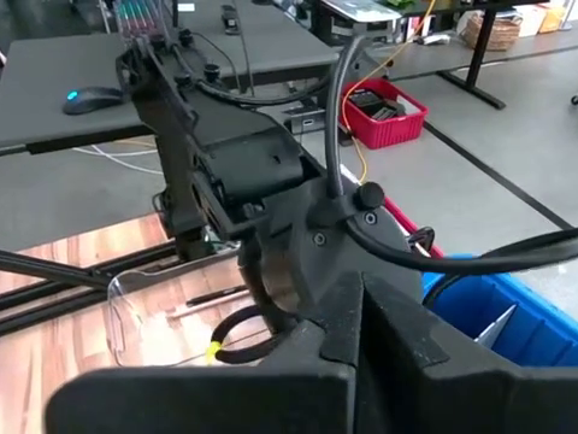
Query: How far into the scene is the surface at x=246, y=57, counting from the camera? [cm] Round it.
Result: 94 cm
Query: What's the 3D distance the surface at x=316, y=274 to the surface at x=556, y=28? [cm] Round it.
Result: 557 cm
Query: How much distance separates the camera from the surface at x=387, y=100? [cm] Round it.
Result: 259 cm
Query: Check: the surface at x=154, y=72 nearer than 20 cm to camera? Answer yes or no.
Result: no
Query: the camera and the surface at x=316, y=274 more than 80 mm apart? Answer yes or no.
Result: yes
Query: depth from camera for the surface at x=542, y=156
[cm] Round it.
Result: 242 cm
